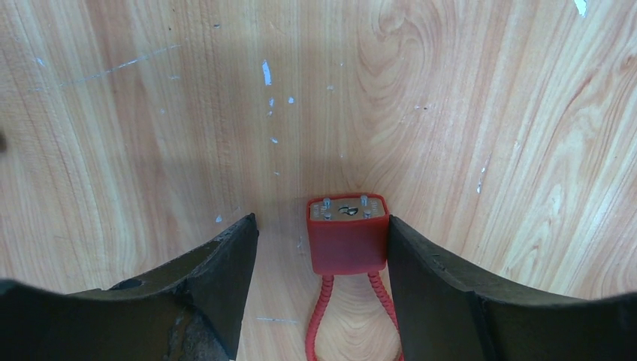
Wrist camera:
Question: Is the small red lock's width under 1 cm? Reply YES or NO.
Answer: NO

